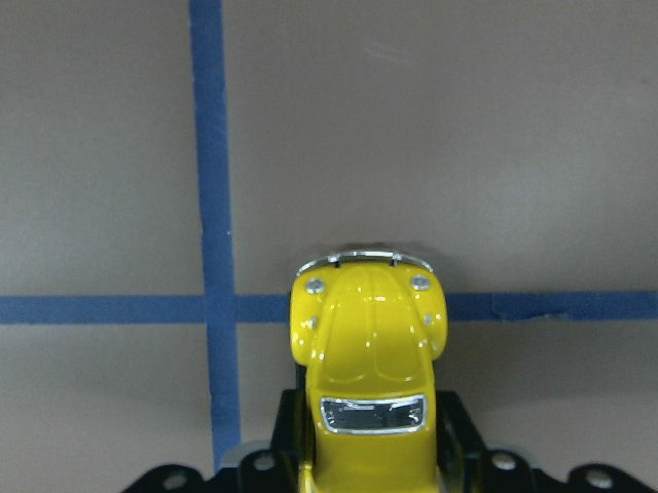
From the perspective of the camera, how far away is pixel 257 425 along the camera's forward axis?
17.4cm

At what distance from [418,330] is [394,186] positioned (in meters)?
0.050

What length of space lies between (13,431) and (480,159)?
192 mm

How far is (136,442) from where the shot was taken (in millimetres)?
175

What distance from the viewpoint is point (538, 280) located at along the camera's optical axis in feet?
0.548

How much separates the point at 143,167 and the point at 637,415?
199 mm

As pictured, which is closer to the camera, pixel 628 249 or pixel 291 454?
pixel 291 454

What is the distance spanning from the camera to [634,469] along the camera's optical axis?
182 millimetres

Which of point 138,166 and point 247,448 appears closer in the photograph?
point 247,448

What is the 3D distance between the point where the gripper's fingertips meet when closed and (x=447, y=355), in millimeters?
36

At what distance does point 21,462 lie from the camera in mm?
173

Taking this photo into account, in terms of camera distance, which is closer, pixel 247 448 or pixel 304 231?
pixel 247 448

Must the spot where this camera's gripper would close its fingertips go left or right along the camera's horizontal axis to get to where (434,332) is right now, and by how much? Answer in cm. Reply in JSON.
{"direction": "right", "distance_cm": 1.8}

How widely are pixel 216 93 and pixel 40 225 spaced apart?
0.241 ft

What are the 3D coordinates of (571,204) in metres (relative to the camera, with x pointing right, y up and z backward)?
(0.082, 0.014, -0.163)

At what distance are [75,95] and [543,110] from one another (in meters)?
0.152

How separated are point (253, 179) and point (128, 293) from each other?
0.059 meters

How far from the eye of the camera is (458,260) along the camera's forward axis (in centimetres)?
16.5

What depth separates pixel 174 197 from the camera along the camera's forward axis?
0.158 m

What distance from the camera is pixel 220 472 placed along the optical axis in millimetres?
107

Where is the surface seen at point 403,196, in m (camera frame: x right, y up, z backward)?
(0.024, 0.017, -0.160)

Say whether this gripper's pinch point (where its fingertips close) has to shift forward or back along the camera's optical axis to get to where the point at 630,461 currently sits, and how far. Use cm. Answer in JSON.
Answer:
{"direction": "forward", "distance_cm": 2.0}

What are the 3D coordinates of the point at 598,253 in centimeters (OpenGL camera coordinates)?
(9.3, -0.3, -16.6)

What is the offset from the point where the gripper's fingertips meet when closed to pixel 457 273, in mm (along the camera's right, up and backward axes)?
(31, 49, -5)

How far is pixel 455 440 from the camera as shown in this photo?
0.120 m
